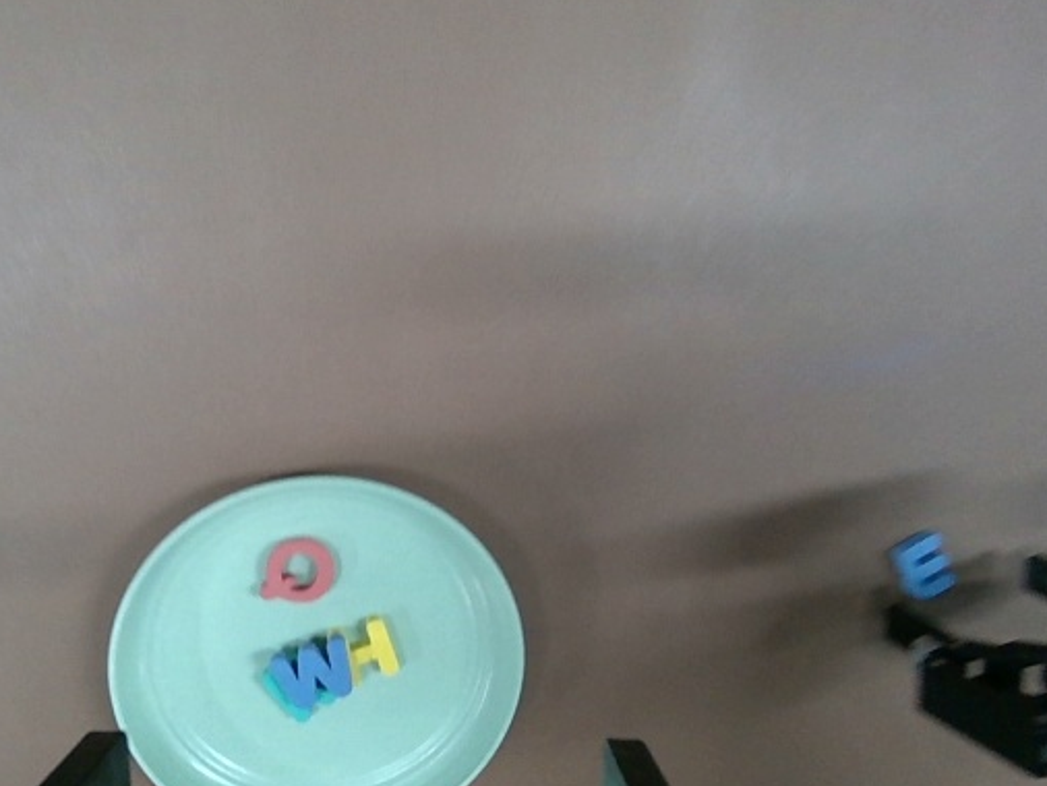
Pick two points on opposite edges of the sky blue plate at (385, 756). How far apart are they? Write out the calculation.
Real span ≈ 19.8 cm
Edges: (110, 661), (522, 661)
Span in pixels = 522 - 110 = 412 px
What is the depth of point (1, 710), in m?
0.398
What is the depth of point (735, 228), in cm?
38.4
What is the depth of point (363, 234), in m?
0.361
